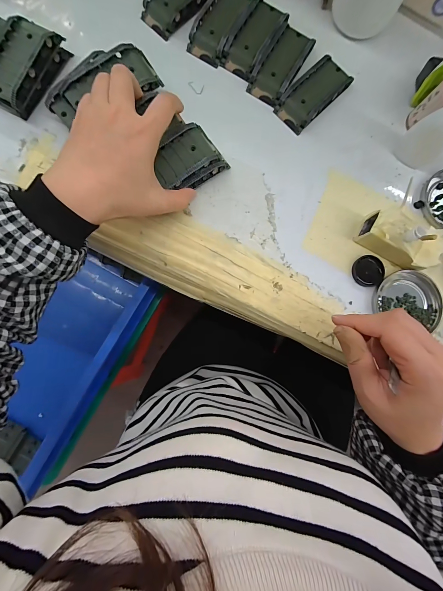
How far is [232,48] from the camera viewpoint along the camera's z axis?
0.999ft

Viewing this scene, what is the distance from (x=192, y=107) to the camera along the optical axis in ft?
1.00

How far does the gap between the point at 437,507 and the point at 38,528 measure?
26.6 centimetres

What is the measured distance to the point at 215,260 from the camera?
0.927 feet

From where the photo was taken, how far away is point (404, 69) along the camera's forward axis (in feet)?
1.09

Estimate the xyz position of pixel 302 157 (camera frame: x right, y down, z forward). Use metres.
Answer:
(0.097, -0.165, 0.309)

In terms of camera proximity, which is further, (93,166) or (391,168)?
(391,168)

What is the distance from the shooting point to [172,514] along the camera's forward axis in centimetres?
14.5

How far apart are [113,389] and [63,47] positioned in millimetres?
807

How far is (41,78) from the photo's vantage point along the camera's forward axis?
28.1 centimetres

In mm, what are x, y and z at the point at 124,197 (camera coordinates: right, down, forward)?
(-82, -82, 218)

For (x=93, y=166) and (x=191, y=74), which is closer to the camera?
(x=93, y=166)

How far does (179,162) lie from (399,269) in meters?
0.28

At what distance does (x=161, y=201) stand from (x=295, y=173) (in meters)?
0.17

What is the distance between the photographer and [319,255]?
301 millimetres

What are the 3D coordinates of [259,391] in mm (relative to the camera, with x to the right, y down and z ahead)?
(55, 138, 373)

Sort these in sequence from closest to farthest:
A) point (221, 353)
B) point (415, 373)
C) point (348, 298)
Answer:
point (415, 373), point (348, 298), point (221, 353)

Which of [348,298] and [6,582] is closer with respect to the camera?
[6,582]

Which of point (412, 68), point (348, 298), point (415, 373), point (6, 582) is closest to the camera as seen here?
point (6, 582)

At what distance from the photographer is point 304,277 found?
297mm

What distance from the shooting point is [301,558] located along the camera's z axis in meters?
0.15

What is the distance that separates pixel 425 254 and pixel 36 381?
556mm

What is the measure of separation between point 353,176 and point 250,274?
17.8 centimetres
